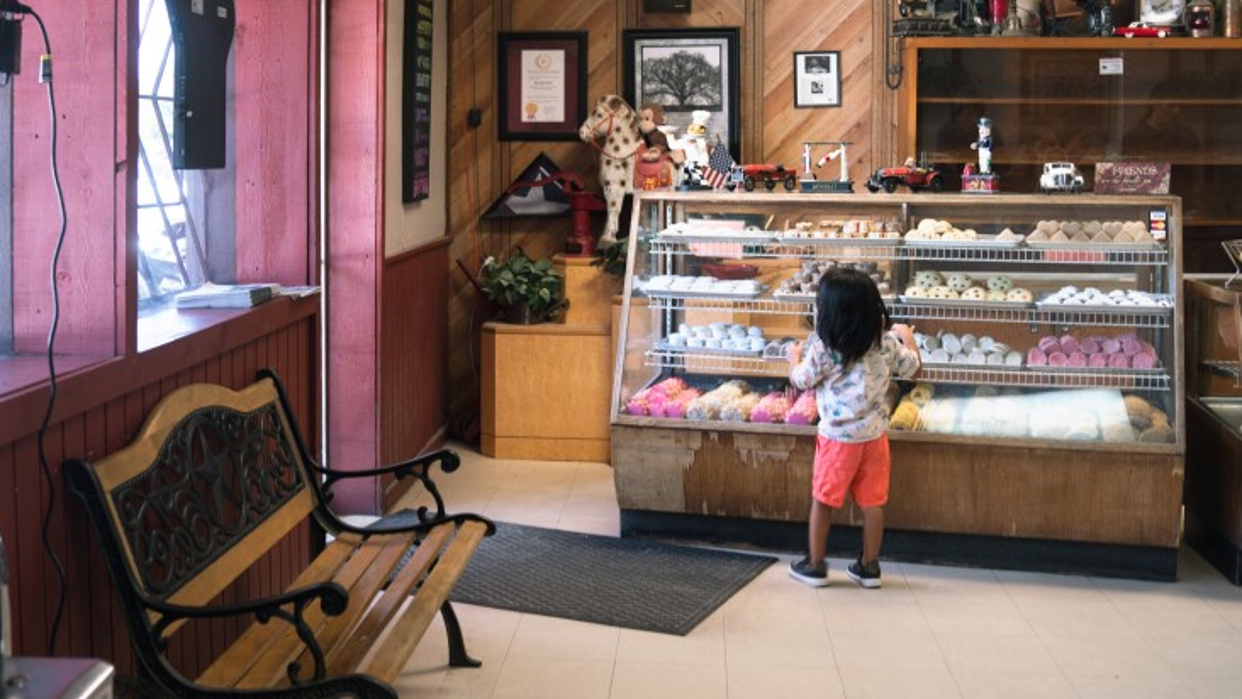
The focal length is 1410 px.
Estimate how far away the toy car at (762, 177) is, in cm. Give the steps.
Endpoints: (727, 178), (797, 177)
True span ≈ 28.6 cm
Span in the image = sqrt((797 - 727)^2 + (178 - 177)^2) = 70 px
Distance = focal length * true span / span in the image = 1410 * 28.6 / 70 = 576.1 cm
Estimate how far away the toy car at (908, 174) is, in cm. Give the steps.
Endpoints: (866, 182), (942, 178)
True span ≈ 30.9 cm
Span in the image = sqrt((942 - 866)^2 + (182 - 178)^2) = 76 px
Distance = focal length * true span / span in the image = 1410 * 30.9 / 76 = 573.3 cm
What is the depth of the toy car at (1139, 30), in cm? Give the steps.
Endpoints: (1114, 30), (1171, 29)
True span ≈ 28.2 cm
Span in the image = sqrt((1171 - 1114)^2 + (30 - 29)^2) = 57 px
Distance = focal length * true span / span in the image = 1410 * 28.2 / 57 = 697.6 cm
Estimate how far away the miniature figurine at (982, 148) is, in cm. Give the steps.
Endpoints: (984, 116), (982, 174)
True span ≈ 24.5 cm
Span in the image = sqrt((984 - 982)^2 + (174 - 116)^2) = 58 px
Distance = focal length * true span / span in the image = 1410 * 24.5 / 58 = 595.6 cm
